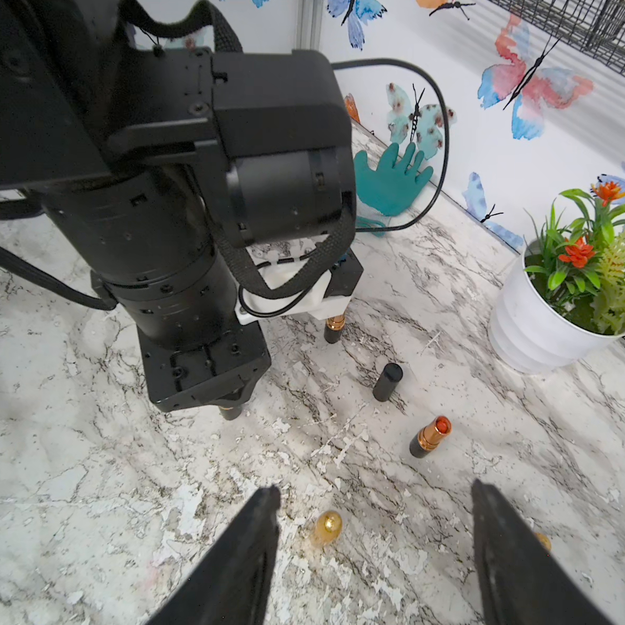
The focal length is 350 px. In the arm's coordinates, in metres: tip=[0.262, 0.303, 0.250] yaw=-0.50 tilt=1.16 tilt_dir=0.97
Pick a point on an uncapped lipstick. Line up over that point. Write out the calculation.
Uncapped lipstick: pixel (430, 436)
Going straight down, the gripper lands at: (298, 576)
Gap right in the picture: about 0.098 m
Gap up in the picture: about 0.091 m
Picture right, in the arm's axes = (cos(yaw), sin(yaw)) = (cos(-0.50), sin(-0.50)) = (0.878, -0.479)
Picture up, in the arm's axes = (-sin(yaw), cos(yaw)) = (0.479, 0.878)
Move = gap right * picture right + gap up * picture up = 0.098 * (0.878, -0.479) + 0.091 * (0.479, 0.878) = (0.130, 0.033) m
Target = tip + move = (0.262, 0.303) + (0.130, 0.033) = (0.392, 0.336) m
Distance to move = sqrt(0.130^2 + 0.033^2) = 0.134 m
Lined up before the move (within 0.02 m)? 0.134 >= 0.02, so no
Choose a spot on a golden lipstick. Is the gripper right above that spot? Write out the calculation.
Golden lipstick: pixel (328, 528)
Going straight down, the gripper lands at: (298, 576)
Gap right in the picture: about 0.012 m
Gap up in the picture: about 0.020 m
Picture right, in the arm's axes = (cos(yaw), sin(yaw)) = (cos(-0.50), sin(-0.50)) = (0.878, -0.479)
Picture up, in the arm's axes = (-sin(yaw), cos(yaw)) = (0.479, 0.878)
Move = gap right * picture right + gap up * picture up = 0.012 * (0.878, -0.479) + 0.020 * (0.479, 0.878) = (0.020, 0.012) m
Target = tip + move = (0.262, 0.303) + (0.020, 0.012) = (0.282, 0.315) m
Distance to move = sqrt(0.020^2 + 0.012^2) = 0.023 m
Lined up (within 0.02 m)? 0.023 >= 0.02, so no
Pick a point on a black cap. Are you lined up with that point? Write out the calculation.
Black cap: pixel (387, 382)
Going straight down, the gripper lands at: (298, 576)
Gap right in the picture: about 0.065 m
Gap up in the picture: about 0.142 m
Picture right, in the arm's axes = (cos(yaw), sin(yaw)) = (cos(-0.50), sin(-0.50)) = (0.878, -0.479)
Picture up, in the arm's axes = (-sin(yaw), cos(yaw)) = (0.479, 0.878)
Move = gap right * picture right + gap up * picture up = 0.065 * (0.878, -0.479) + 0.142 * (0.479, 0.878) = (0.125, 0.094) m
Target = tip + move = (0.262, 0.303) + (0.125, 0.094) = (0.387, 0.397) m
Distance to move = sqrt(0.125^2 + 0.094^2) = 0.156 m
Lined up (within 0.02 m)? 0.156 >= 0.02, so no
